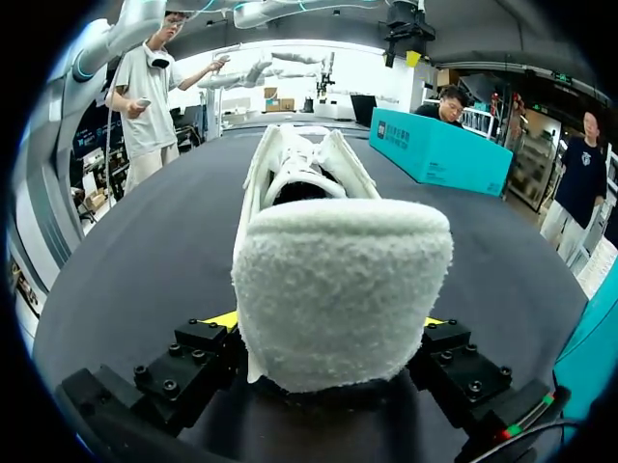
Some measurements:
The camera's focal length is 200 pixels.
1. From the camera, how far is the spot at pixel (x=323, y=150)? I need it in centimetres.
12.2 centimetres
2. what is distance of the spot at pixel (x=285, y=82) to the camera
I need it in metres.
3.016 metres
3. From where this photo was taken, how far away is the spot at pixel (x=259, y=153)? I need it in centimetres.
10.4 centimetres
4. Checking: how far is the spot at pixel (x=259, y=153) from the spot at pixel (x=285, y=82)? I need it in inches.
165.2 inches
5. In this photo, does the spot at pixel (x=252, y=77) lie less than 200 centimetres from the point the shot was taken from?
yes
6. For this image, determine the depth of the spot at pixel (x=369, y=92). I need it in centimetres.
333.8 centimetres
